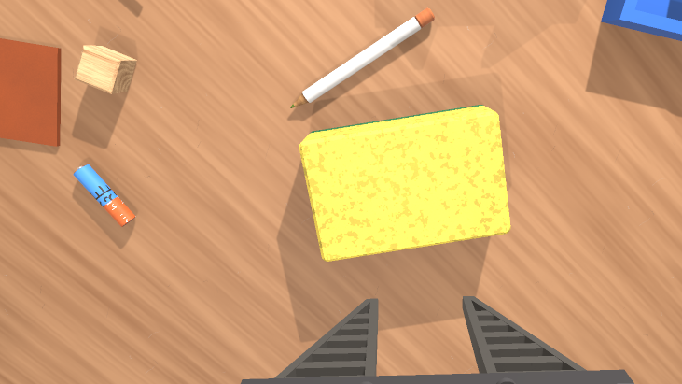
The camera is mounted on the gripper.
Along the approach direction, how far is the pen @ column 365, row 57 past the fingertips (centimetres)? 13.6 centimetres
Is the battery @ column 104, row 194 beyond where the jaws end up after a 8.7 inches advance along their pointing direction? no
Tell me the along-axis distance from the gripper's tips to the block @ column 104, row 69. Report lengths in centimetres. 12.2 centimetres
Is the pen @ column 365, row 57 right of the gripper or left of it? left
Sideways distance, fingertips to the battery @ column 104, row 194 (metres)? left by 0.191 metres
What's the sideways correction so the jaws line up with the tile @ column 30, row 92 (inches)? left by 9.1 inches
